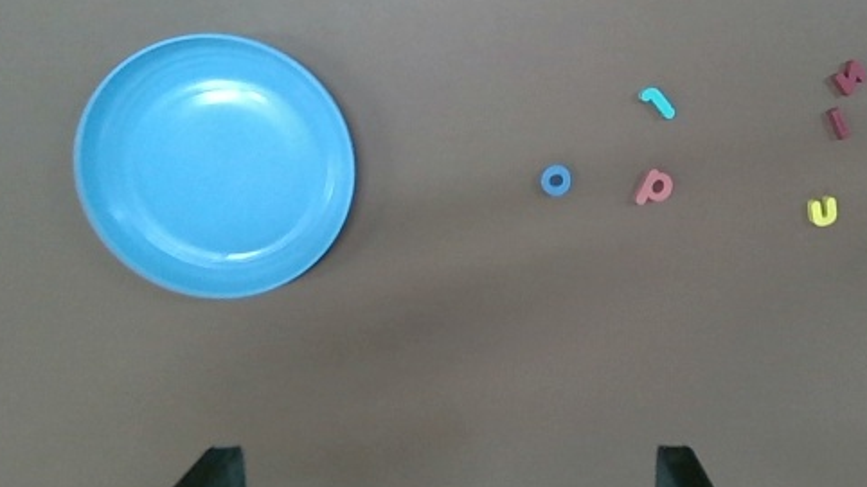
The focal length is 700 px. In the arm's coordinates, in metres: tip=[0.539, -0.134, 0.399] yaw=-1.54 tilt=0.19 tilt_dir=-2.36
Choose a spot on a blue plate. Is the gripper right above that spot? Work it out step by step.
Blue plate: at (216, 155)
Spot straight below the gripper: (418, 164)
Error right in the image: about -0.152 m
Error up in the image: about 0.015 m
Image right, in the arm's axes = (cos(yaw), sin(yaw)) = (cos(-1.54), sin(-1.54)) = (0.031, -1.000)
Image up, in the arm's axes = (-sin(yaw), cos(yaw)) = (1.000, 0.031)
Move = error right * image right + error up * image up = -0.152 * (0.031, -1.000) + 0.015 * (1.000, 0.031) = (0.010, 0.152) m
Goal = tip + move = (0.539, -0.134) + (0.010, 0.152) = (0.549, 0.018) m
Length of the move = sqrt(0.010^2 + 0.152^2) = 0.152 m
Lined up (within 0.02 m)? 0.152 >= 0.02, so no
